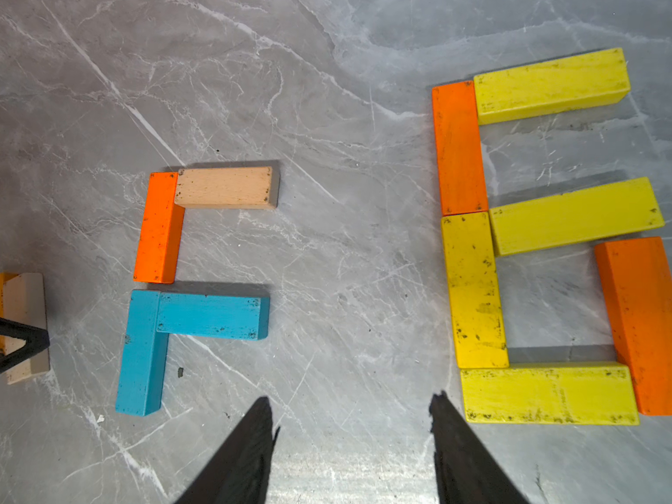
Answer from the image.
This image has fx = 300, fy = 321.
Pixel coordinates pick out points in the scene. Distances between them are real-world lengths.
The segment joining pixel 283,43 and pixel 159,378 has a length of 28.8 cm.
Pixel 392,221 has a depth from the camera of 21.8 cm.
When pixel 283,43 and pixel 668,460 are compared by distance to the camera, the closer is pixel 668,460.
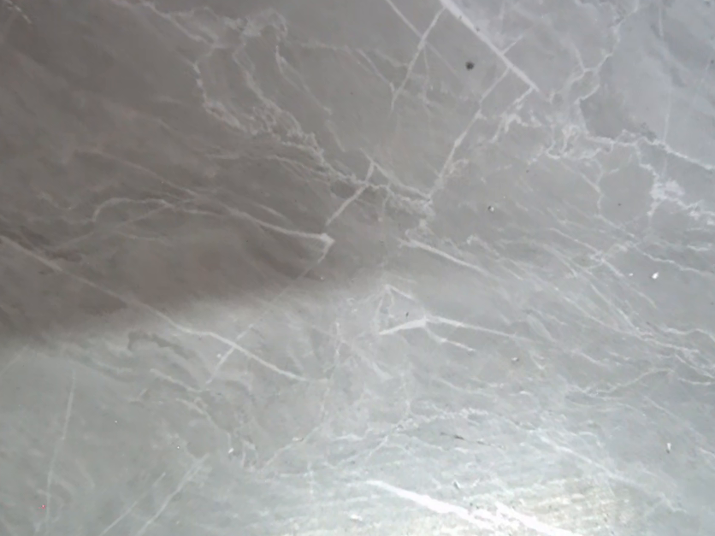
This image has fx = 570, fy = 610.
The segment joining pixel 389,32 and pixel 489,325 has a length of 8.0 cm.
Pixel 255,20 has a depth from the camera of 15.1 cm.
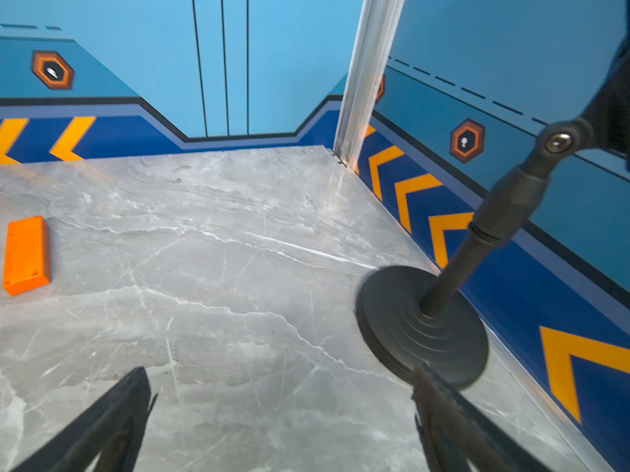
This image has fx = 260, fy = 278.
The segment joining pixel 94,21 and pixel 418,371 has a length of 47.4 cm.
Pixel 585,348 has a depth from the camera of 27.0 cm.
